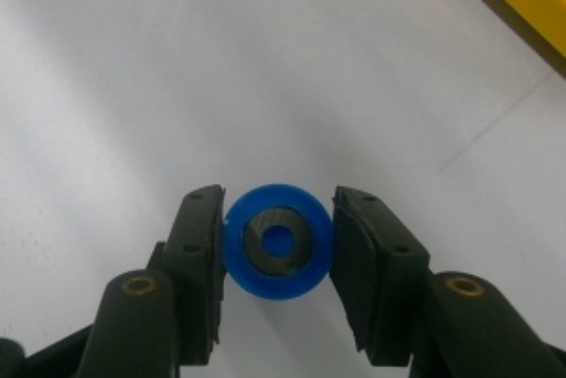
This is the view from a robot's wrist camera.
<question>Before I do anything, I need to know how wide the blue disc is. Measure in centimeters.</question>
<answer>2.4 cm</answer>
